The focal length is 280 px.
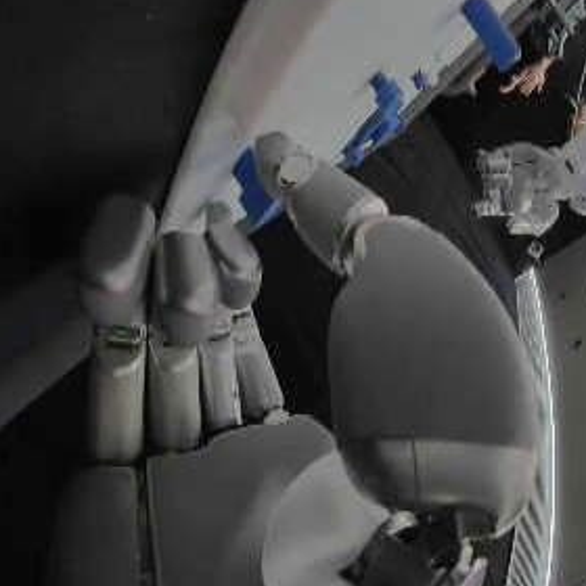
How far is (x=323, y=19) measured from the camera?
0.188 ft

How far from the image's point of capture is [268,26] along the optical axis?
0.06 m

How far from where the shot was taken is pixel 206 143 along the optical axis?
3.63 inches

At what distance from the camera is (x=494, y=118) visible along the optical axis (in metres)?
2.31

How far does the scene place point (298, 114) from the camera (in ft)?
0.34

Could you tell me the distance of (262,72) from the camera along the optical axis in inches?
2.72

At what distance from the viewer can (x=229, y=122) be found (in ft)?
0.30

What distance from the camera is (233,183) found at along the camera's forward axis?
0.14m
